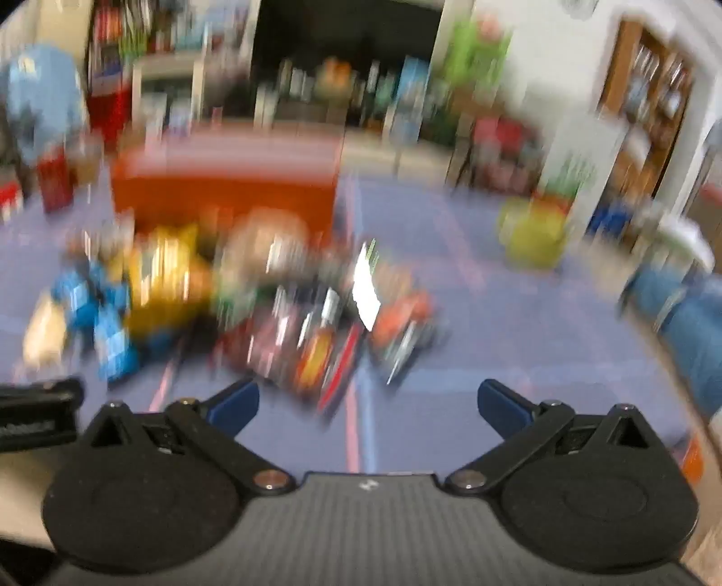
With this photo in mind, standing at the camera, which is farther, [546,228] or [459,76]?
[459,76]

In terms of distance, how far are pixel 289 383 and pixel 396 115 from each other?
1.680 m

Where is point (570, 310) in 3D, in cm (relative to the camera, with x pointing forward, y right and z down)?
(42.5, 28.6, 1.6)

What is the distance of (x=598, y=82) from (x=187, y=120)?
287.6cm

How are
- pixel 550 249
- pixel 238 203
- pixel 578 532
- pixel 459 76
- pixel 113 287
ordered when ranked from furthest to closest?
pixel 459 76 > pixel 550 249 > pixel 238 203 > pixel 113 287 > pixel 578 532

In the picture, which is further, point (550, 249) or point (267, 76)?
point (267, 76)

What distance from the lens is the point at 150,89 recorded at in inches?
52.65

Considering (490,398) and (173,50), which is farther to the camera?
(173,50)

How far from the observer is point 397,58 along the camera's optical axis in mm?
1534

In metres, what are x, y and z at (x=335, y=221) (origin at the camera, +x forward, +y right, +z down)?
(0.484, -0.054, -0.115)

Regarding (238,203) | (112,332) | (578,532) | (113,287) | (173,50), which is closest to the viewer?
(578,532)

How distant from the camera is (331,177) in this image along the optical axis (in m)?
0.341

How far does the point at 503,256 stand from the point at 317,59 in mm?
1712

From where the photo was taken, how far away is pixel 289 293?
300 mm

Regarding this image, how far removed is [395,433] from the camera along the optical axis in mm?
231

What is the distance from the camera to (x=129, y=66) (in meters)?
1.170

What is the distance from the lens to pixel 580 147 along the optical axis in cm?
161.7

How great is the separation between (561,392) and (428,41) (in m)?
1.951

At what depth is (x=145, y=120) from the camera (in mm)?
1358

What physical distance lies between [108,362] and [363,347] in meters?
0.215

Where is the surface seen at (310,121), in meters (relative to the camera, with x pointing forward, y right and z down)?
(1.566, -0.323, -0.930)

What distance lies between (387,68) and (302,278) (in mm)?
1809

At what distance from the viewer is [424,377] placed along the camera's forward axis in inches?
11.03
